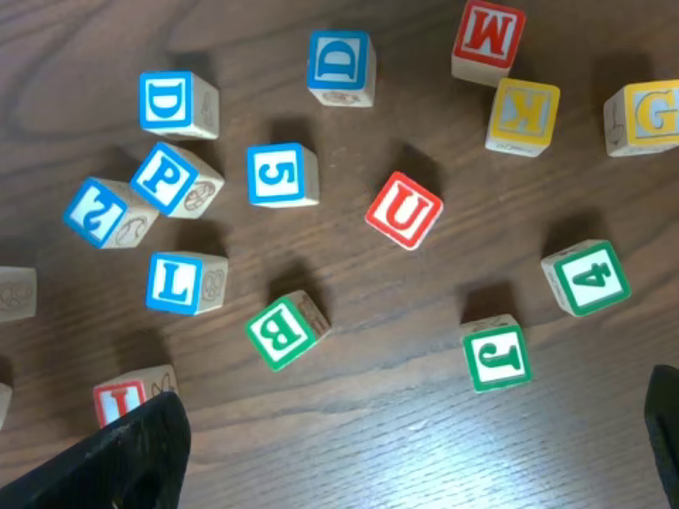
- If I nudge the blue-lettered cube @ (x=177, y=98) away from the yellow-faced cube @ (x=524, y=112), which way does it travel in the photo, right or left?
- Left
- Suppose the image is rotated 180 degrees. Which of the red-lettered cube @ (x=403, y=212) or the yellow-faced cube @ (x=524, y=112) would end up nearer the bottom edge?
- The yellow-faced cube
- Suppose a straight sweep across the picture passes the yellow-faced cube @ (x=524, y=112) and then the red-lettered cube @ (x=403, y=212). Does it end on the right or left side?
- Left
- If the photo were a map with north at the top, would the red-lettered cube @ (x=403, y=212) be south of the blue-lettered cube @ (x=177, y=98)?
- Yes
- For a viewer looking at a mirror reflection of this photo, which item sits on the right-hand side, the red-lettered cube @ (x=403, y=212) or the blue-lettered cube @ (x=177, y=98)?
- The blue-lettered cube
